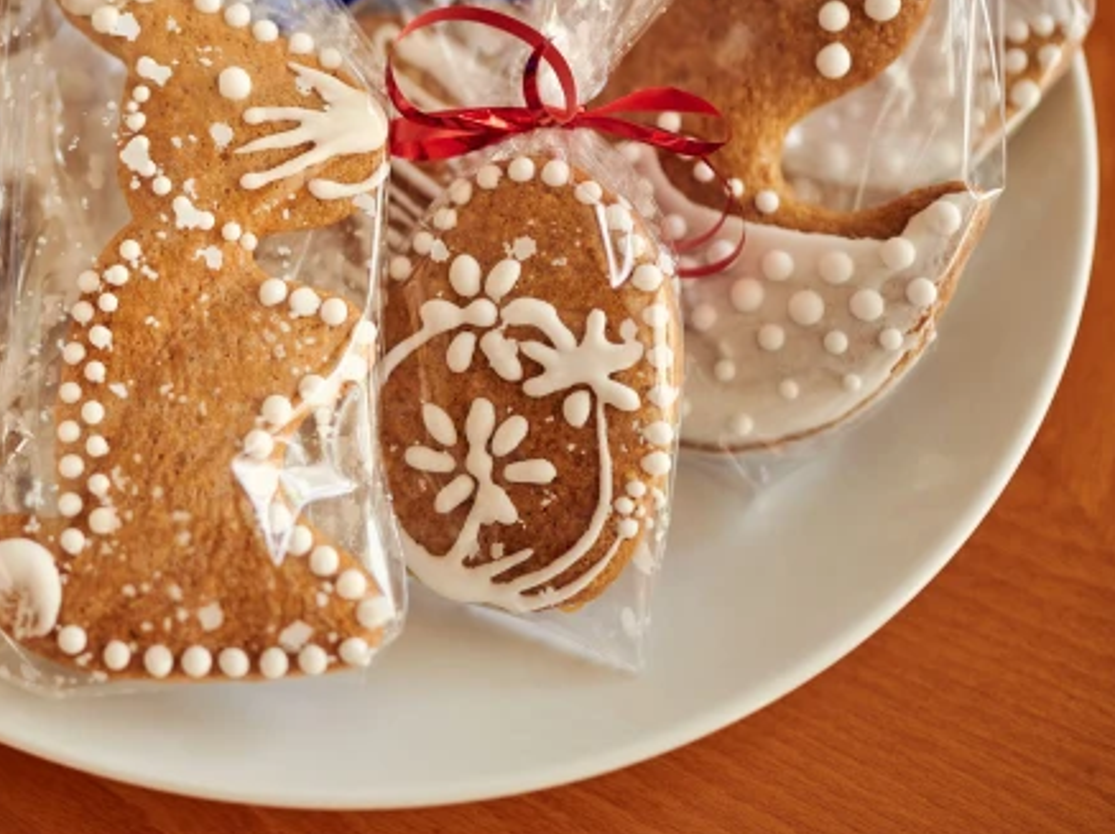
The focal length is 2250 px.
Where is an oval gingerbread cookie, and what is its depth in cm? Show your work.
Location: (529, 386)
Endpoints: (524, 610), (544, 156)
Span in the image = sqrt((544 - 524)^2 + (610 - 156)^2) = 454 px
Real span: about 7.1 cm
Distance = focal length * real span / span in the image = 2250 * 7.1 / 454 = 35.2 cm
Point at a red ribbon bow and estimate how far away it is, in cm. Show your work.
Location: (544, 116)
Endpoints: (386, 67), (736, 197)
Span in the image = sqrt((736 - 386)^2 + (197 - 67)^2) = 373 px
Real span: about 6.1 cm
Distance = focal length * real span / span in the image = 2250 * 6.1 / 373 = 36.8 cm
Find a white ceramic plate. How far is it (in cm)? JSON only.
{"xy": [447, 666], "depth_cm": 36.1}
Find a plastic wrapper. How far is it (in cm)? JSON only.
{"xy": [172, 279], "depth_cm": 35.5}
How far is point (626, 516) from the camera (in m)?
0.345
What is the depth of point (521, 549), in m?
0.349
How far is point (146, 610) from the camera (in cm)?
34.5
